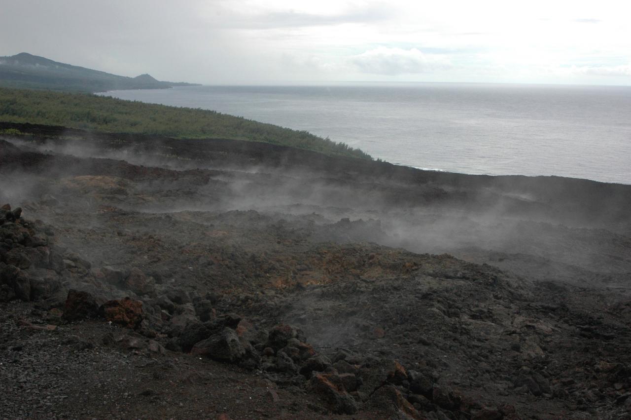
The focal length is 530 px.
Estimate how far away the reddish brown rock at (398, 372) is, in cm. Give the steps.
Edges: (395, 361), (395, 384)
True size ≈ 27.3 cm
Apparent size = 384 - 361 = 23 px
Distance = focal length * true size / apparent size = 530 * 27.3 / 23 = 629.1 cm
